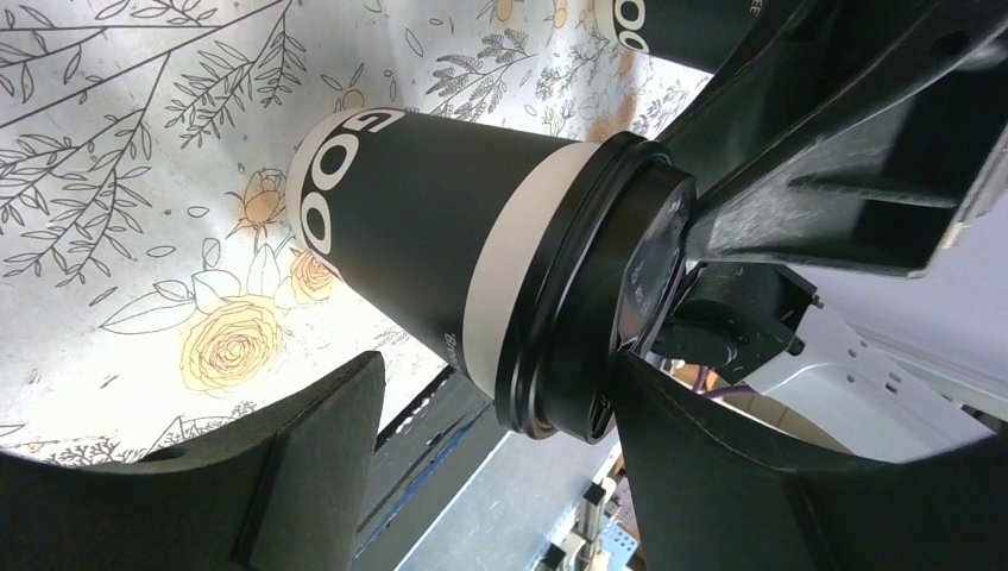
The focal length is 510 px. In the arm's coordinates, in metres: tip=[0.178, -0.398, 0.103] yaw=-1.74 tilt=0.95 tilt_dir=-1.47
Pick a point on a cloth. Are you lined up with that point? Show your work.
Cloth: at (176, 315)
Where the gripper would land if lowered straight down: (305, 251)
Offset right in the picture ≈ -0.049 m
Offset up in the picture ≈ 0.000 m
Picture right, in the arm's axes = (cos(yaw), sin(yaw)) = (cos(-1.74), sin(-1.74)) = (-0.168, -0.986)
Picture up, in the arm's axes = (-sin(yaw), cos(yaw)) = (0.986, -0.168)
Move = offset right * picture right + offset up * picture up = -0.049 * (-0.168, -0.986) + 0.000 * (0.986, -0.168) = (0.008, 0.048) m
New position = tip + move = (0.178, -0.398) + (0.008, 0.048) = (0.186, -0.350) m
Distance to move = sqrt(0.008^2 + 0.048^2) = 0.049 m
Lined up (within 0.02 m)? 0.049 >= 0.02, so no
